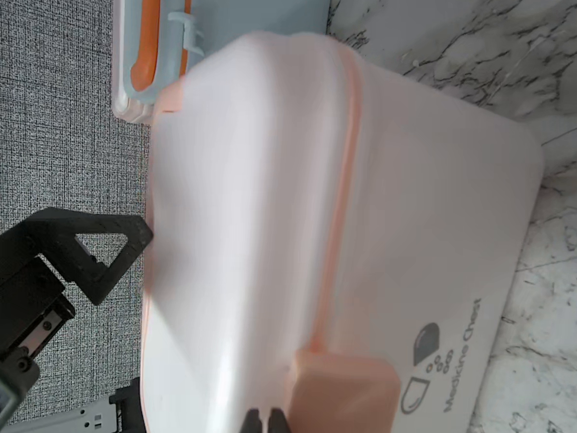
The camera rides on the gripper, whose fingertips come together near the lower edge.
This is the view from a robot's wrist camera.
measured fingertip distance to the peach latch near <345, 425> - 2.4cm.
